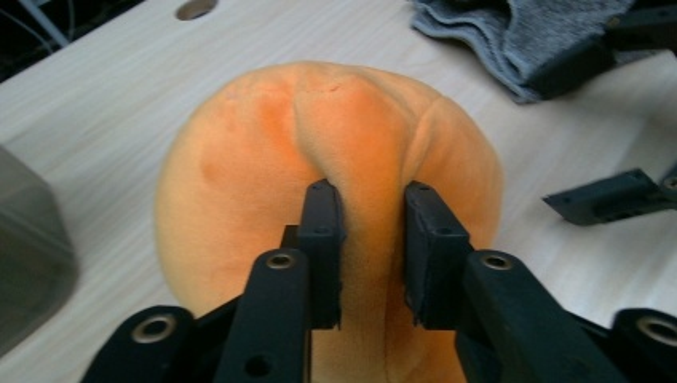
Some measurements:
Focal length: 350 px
<question>Let me know the depth of the orange cushion seen at x=320, y=150.
(A) 3.9 inches
(B) 1.8 inches</question>
<answer>A</answer>
<question>Range to the surface at x=110, y=114?
(A) 11.7 inches
(B) 20.0 inches
(C) 6.8 inches
(D) 34.3 inches</question>
<answer>A</answer>
<question>What is the distance between the surface at x=585, y=40 and the orange cushion seen at x=320, y=150, measured point to point?
(A) 7.5 inches
(B) 10.9 inches</question>
<answer>A</answer>
<question>For this image, determine the depth of the surface at x=585, y=40.
(A) 7.7 inches
(B) 22.1 inches
(C) 37.5 inches
(D) 13.0 inches</question>
<answer>A</answer>
<question>Looking at this photo, what's the depth of the surface at x=292, y=281?
(A) 0.8 inches
(B) 0.5 inches
(C) 1.4 inches
(D) 2.5 inches</question>
<answer>D</answer>
<question>the surface at x=566, y=213 further than 3 inches from cam
(A) Yes
(B) No</question>
<answer>A</answer>
